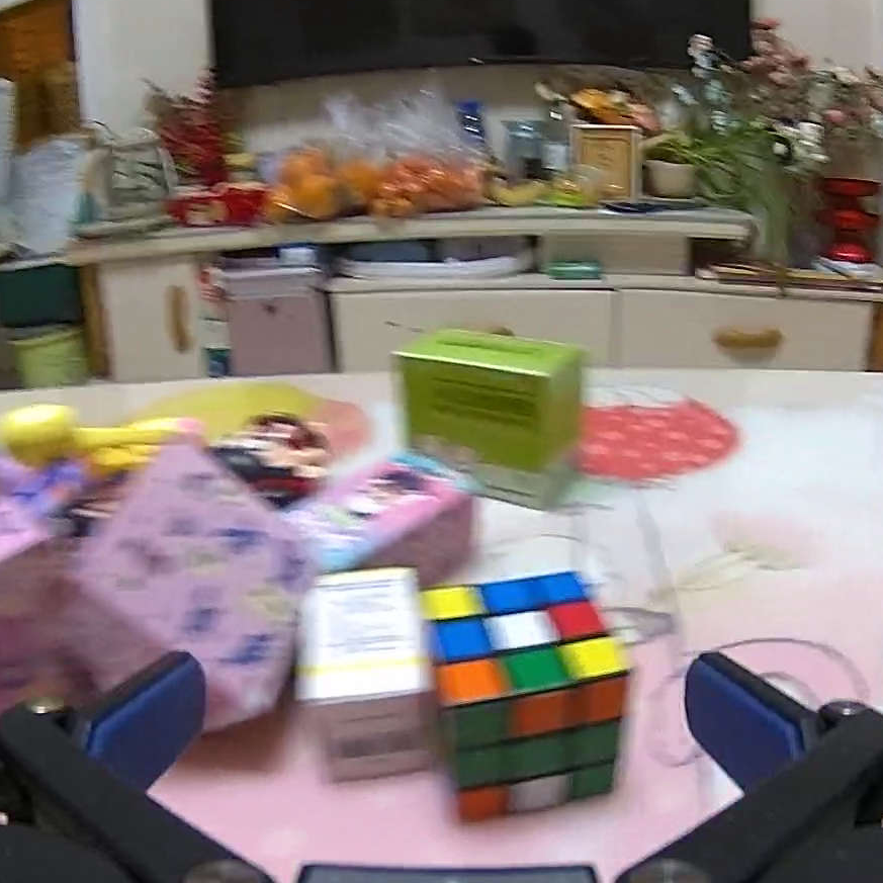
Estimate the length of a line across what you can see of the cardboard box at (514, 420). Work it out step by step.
Physical span ≈ 8.6 cm
Edges: (401, 405), (580, 429)
Apparent span = sqrt((580 - 401)^2 + (429 - 405)^2) = 181 px
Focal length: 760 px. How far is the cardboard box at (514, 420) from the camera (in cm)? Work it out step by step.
Distance from the camera = focal length * physical span / apparent span = 760 * 8.6 / 181 = 36.1 cm
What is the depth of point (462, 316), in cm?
134.2
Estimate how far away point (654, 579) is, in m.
0.293
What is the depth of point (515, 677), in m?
0.180
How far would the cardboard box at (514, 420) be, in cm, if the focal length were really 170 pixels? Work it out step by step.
Distance from the camera = focal length * physical span / apparent span = 170 * 8.6 / 181 = 8.1 cm
